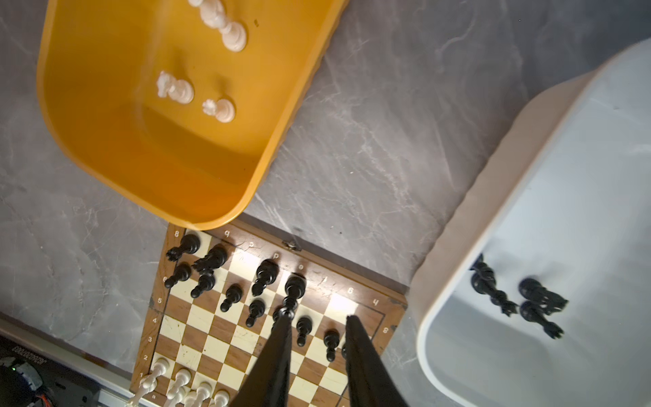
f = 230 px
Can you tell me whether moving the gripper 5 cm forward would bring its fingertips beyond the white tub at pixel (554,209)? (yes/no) No
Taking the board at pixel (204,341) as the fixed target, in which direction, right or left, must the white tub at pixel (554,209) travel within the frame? left
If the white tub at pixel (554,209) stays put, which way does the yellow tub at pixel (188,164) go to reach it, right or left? right
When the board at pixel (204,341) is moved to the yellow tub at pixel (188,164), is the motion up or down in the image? up
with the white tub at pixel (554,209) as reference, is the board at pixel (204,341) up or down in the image down
